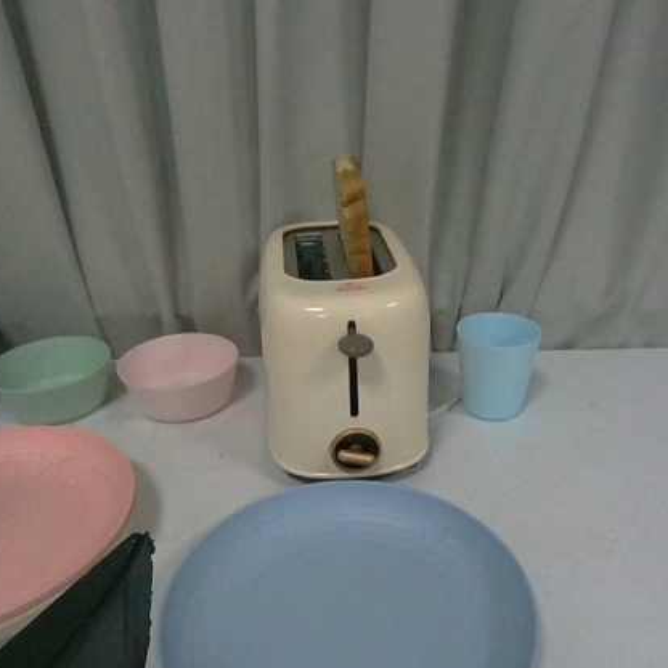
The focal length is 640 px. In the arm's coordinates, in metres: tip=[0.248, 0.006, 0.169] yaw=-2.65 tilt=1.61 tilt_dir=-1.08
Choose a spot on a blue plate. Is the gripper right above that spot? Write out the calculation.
Blue plate: at (350, 623)
Where the gripper would land: below the image
Offset right in the image ≈ -0.006 m
Offset up in the image ≈ 0.204 m
Image right, in the arm's axes = (cos(yaw), sin(yaw)) = (cos(-2.65), sin(-2.65)) = (-0.882, -0.472)
Image up, in the arm's axes = (-sin(yaw), cos(yaw)) = (0.472, -0.882)
Move = offset right · image right + offset up · image up = -0.006 · (-0.882, -0.472) + 0.204 · (0.472, -0.882) = (0.102, -0.177) m
New position = tip + move = (0.248, 0.006) + (0.102, -0.177) = (0.350, -0.171) m
Length of the move = √(0.102² + (-0.177)²) = 0.204 m
Lined up (within 0.02 m)? 0.204 ≥ 0.02, so no
